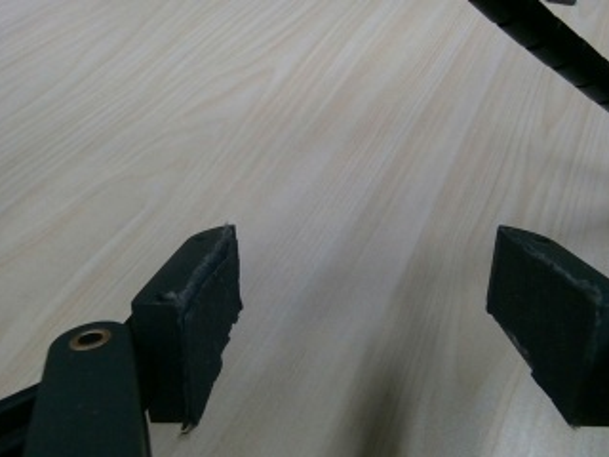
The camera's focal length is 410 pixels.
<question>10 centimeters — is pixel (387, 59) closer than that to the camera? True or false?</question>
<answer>False</answer>
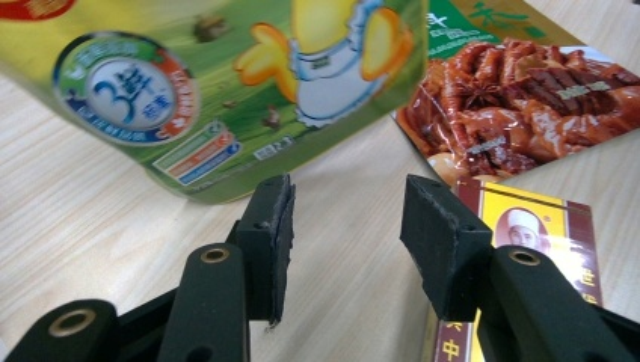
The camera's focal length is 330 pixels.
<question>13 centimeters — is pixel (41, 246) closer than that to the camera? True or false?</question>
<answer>False</answer>
